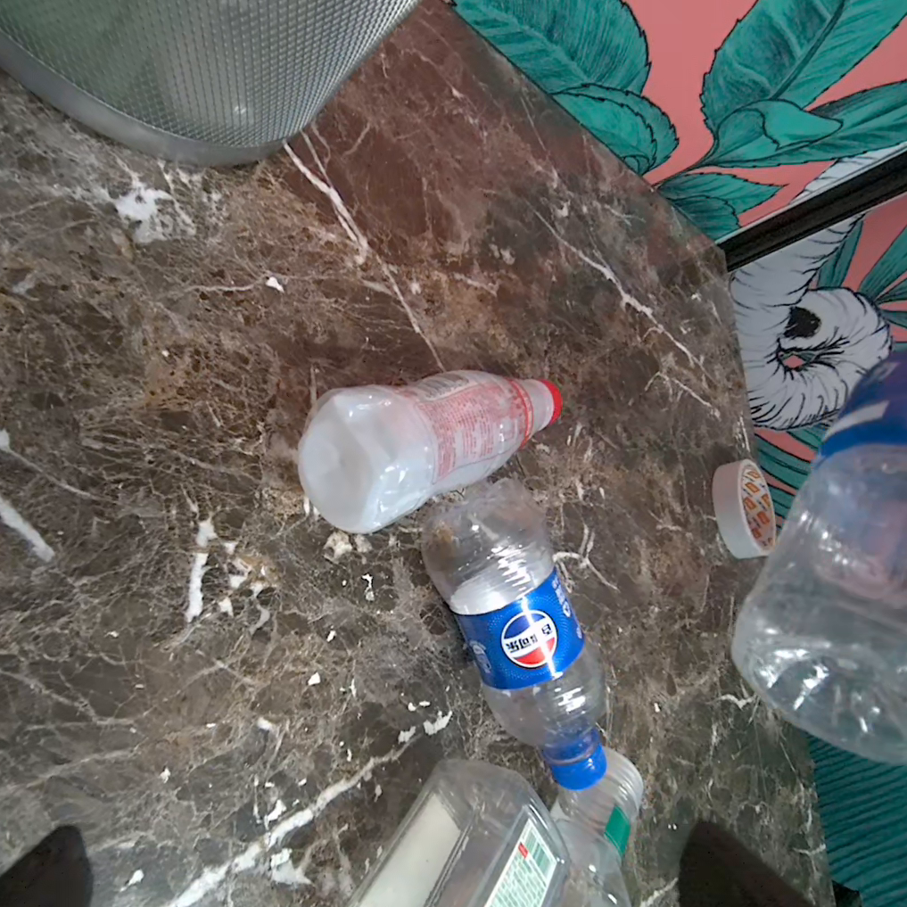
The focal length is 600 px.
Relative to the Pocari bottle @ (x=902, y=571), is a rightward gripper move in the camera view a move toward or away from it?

toward

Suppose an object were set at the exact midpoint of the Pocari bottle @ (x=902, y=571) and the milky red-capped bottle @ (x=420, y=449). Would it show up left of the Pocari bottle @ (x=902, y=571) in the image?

yes

